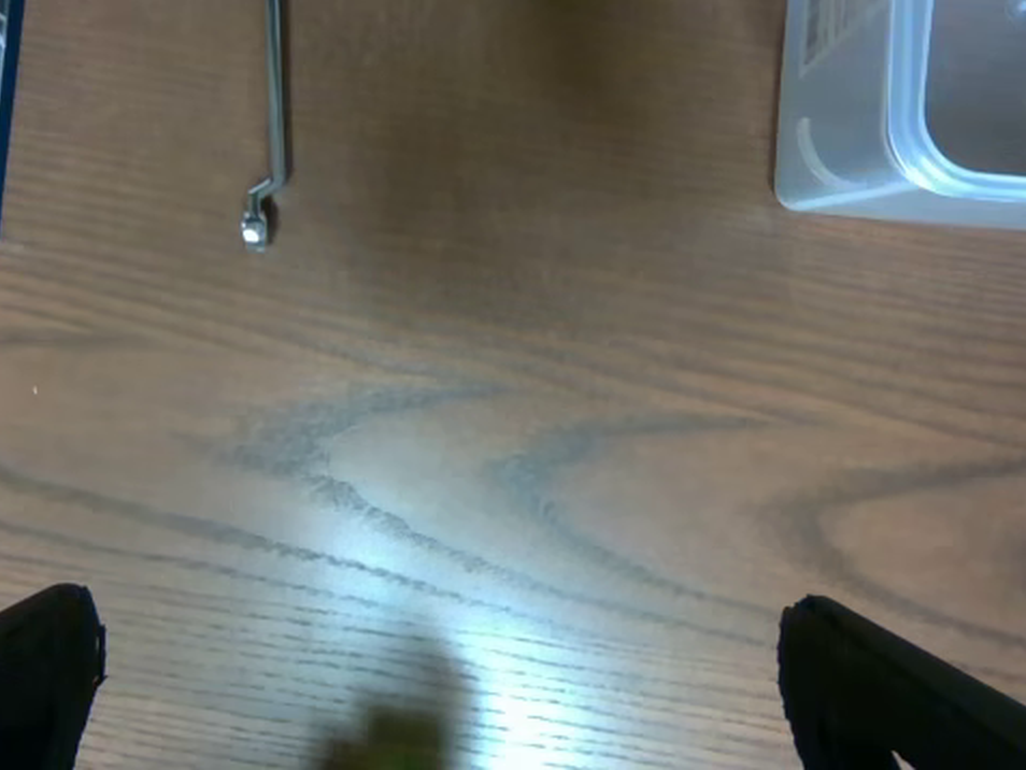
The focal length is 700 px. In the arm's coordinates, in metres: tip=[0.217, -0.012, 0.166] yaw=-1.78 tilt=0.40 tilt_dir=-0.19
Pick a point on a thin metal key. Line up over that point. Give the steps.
Thin metal key: pixel (278, 117)
Going straight down, the gripper lands at: (442, 447)
Error right in the image ≈ -0.064 m
Error up in the image ≈ 0.125 m
Image right, in the arm's axes = (cos(yaw), sin(yaw)) = (cos(-1.78), sin(-1.78)) = (-0.208, -0.978)
Image up, in the arm's axes = (-sin(yaw), cos(yaw)) = (0.978, -0.208)
Move = error right · image right + error up · image up = -0.064 · (-0.208, -0.978) + 0.125 · (0.978, -0.208) = (0.136, 0.037) m
Goal = tip + move = (0.217, -0.012) + (0.136, 0.037) = (0.353, 0.025) m
Length of the move = √(0.136² + 0.037²) = 0.141 m
Lined up before the move (within 0.02 m)? 0.141 ≥ 0.02, so no
